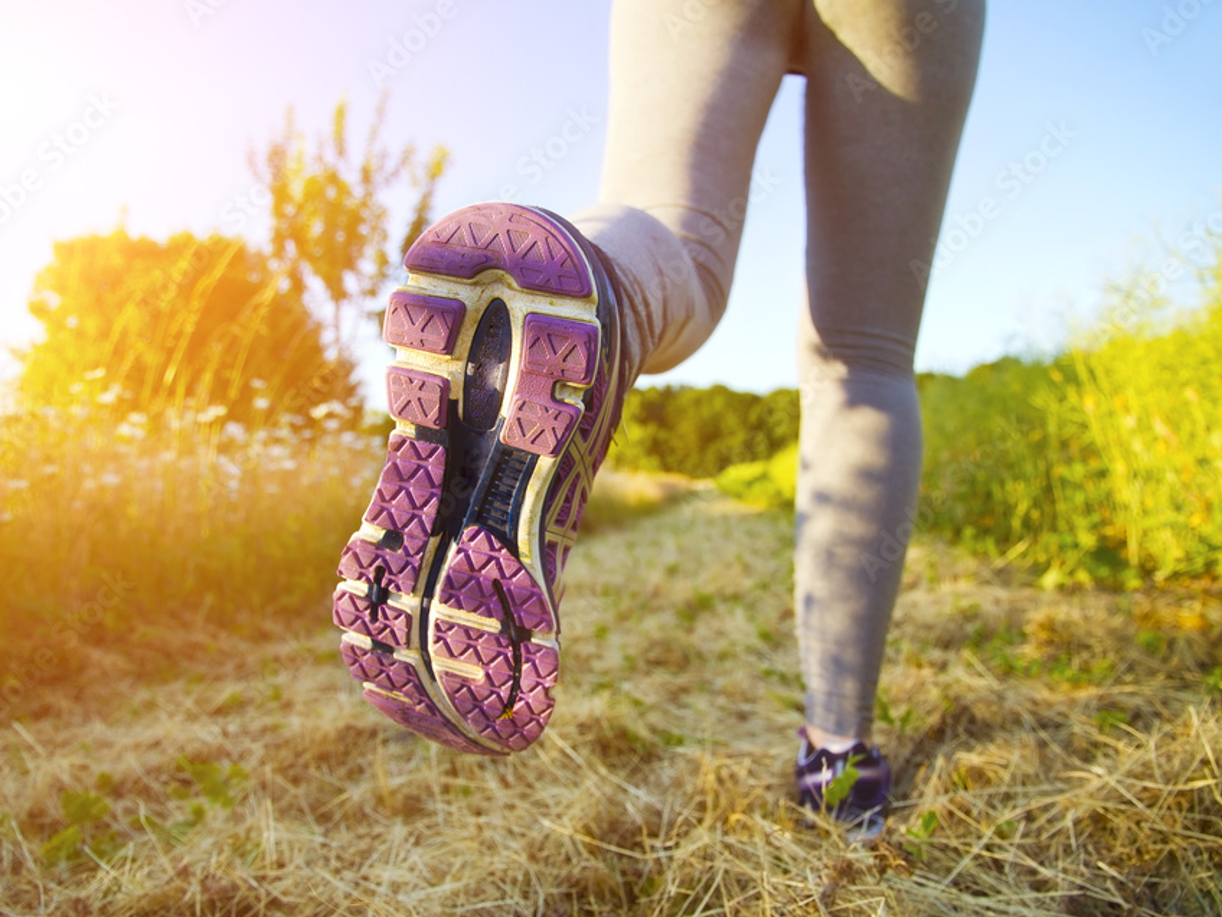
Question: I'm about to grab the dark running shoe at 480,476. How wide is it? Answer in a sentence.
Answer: From the image, the width of the dark running shoe at 480,476 is estimated at 9.7 cm.

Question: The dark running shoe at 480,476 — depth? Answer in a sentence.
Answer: The range from the camera to the dark running shoe at 480,476 is 44.8 cm.

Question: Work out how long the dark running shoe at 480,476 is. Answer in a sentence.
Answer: Lengthwise, the dark running shoe at 480,476 comes in at around 25.5 cm.

